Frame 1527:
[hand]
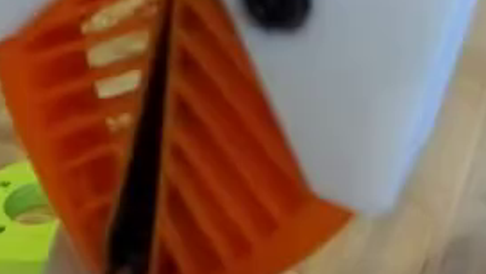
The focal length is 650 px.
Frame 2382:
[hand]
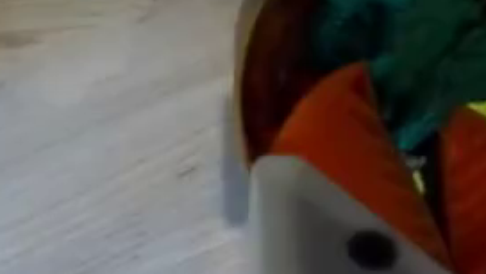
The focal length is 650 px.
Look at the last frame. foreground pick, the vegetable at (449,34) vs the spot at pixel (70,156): the vegetable at (449,34)
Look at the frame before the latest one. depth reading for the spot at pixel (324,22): 103 mm
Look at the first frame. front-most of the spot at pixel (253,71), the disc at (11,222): the spot at pixel (253,71)
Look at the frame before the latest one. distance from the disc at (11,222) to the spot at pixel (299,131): 292 mm
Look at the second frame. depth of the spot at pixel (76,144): 327 mm
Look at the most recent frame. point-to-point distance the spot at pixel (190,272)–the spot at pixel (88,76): 111 mm
